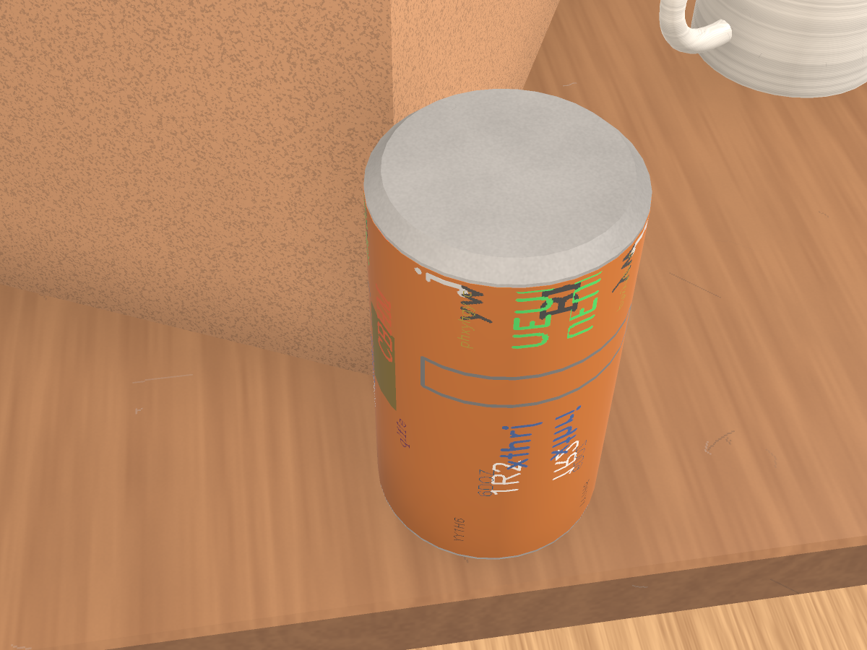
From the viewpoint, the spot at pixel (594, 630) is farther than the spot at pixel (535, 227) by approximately 31.5 in.
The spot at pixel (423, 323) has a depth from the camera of 10.3 in.
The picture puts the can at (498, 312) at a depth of 9.8 in.
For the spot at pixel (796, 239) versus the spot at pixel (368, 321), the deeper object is the spot at pixel (796, 239).
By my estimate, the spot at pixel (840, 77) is 18.6 in from the camera.
